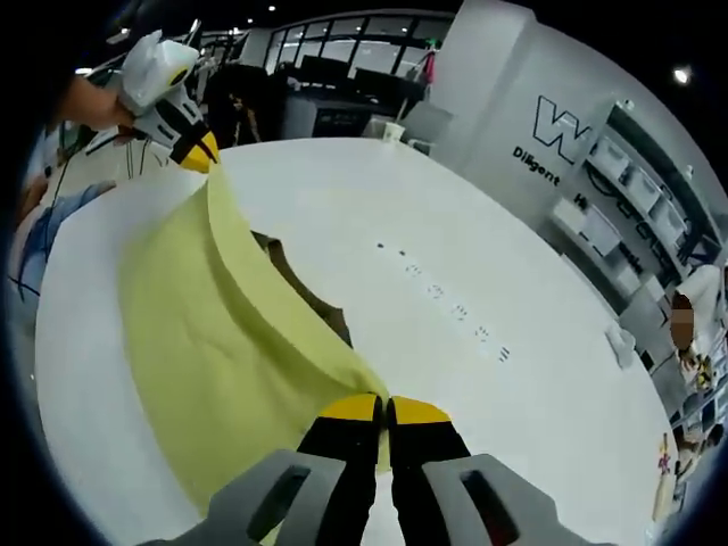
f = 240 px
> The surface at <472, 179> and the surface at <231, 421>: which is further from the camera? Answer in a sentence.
Of the two, the surface at <472, 179> and the surface at <231, 421>, the farther is the surface at <472, 179>.
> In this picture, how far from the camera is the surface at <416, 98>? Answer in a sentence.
Relative to the camera, the surface at <416, 98> sits at a depth of 1.807 metres.
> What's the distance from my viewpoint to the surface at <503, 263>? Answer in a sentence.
The camera is separated from the surface at <503, 263> by 0.437 metres.
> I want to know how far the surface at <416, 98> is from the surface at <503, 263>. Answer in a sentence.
The direct distance between the surface at <416, 98> and the surface at <503, 263> works out to 2.243 metres.
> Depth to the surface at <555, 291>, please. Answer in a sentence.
The z-distance from the camera to the surface at <555, 291> is 0.452 metres.
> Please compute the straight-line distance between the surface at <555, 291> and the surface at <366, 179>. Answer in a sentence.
In the real scene, the surface at <555, 291> and the surface at <366, 179> are separated by 0.505 metres, point to point.
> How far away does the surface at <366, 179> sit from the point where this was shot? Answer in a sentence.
Looking through the camera, the surface at <366, 179> is about 0.491 metres away.
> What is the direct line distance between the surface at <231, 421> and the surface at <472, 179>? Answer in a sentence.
As the crow flies, the surface at <231, 421> to the surface at <472, 179> is 2.604 metres.
